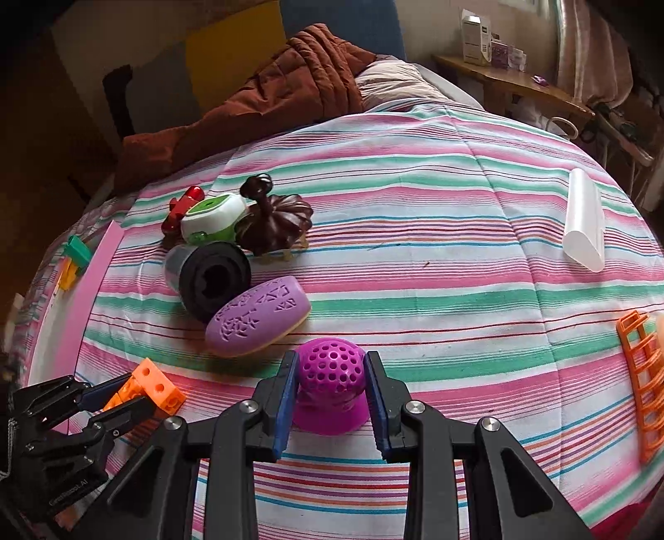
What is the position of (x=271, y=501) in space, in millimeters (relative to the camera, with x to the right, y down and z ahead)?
(-33, 120, 105)

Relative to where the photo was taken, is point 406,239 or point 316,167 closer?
point 406,239

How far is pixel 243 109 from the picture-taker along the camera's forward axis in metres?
0.31

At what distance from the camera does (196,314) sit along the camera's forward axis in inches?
6.09

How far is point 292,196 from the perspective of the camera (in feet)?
0.64

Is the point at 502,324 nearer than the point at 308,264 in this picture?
Yes

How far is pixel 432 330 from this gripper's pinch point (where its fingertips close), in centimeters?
6.6

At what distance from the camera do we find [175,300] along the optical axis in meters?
0.20

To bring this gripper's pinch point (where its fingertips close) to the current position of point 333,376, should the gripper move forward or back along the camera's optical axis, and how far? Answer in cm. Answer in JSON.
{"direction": "back", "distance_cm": 2.8}

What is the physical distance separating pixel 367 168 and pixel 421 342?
0.19 metres

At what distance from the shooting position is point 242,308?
0.490 ft

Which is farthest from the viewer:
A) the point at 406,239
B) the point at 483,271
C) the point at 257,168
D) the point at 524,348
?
the point at 257,168

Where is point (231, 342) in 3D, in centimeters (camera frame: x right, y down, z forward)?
(-5.9, 3.1, 14.2)

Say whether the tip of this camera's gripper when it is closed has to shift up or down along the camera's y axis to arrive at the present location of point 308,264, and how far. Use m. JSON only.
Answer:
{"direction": "up", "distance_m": 0.056}

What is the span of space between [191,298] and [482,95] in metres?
0.88

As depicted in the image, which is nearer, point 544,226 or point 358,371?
point 358,371

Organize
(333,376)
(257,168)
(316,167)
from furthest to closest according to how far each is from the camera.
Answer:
(257,168) → (316,167) → (333,376)

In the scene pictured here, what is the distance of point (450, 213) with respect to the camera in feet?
0.65

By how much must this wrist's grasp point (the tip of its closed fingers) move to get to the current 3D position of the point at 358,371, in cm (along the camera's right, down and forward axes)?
(1.1, -0.1, -2.3)

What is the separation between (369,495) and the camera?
10.2cm

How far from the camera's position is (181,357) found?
0.17m

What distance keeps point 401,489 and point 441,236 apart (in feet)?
0.58

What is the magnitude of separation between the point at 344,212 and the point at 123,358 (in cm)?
24.8

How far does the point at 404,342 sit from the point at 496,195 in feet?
0.59

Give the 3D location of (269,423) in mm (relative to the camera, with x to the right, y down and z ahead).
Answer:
(-19, 42, 71)

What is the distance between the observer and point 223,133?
1.044 feet

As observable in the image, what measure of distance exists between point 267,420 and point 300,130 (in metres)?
0.36
